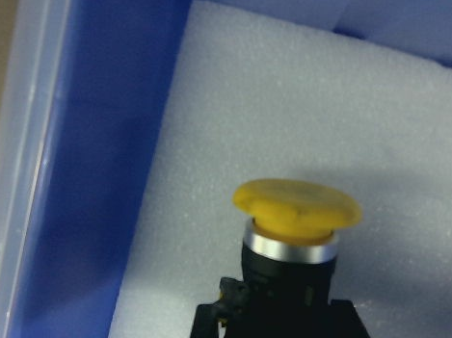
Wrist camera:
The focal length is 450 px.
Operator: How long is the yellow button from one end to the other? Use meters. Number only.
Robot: 0.038
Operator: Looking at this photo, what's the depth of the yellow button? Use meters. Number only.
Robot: 0.128
